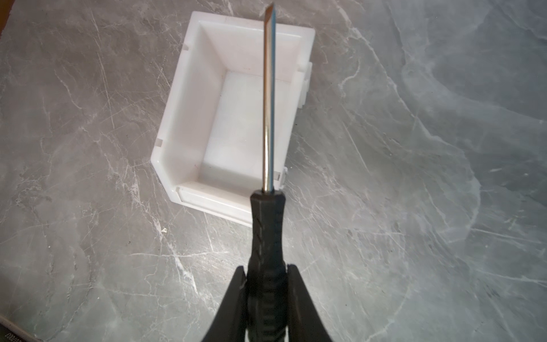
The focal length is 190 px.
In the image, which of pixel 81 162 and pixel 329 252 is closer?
pixel 329 252

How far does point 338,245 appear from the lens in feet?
0.731

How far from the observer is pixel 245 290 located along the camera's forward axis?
0.082m

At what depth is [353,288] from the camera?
0.708 feet

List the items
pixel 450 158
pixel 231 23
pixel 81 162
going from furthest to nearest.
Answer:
pixel 81 162 > pixel 450 158 > pixel 231 23

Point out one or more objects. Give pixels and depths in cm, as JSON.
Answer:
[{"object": "bin", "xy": [189, 112], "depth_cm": 20.9}, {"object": "screwdriver", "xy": [266, 225], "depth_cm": 8.0}]

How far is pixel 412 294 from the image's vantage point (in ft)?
0.678

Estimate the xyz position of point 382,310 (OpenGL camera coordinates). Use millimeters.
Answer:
(124, -144, -210)

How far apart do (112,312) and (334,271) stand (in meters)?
0.294

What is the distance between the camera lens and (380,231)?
0.218 meters

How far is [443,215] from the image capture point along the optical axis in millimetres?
210

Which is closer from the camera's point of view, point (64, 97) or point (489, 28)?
point (489, 28)

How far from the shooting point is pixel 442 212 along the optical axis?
0.691 feet

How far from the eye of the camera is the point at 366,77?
9.28 inches

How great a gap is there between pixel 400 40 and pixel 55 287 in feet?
1.820

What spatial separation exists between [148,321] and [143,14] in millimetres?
408

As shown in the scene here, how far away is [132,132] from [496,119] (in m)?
0.453

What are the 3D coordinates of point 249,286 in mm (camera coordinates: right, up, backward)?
(-9, -47, -83)
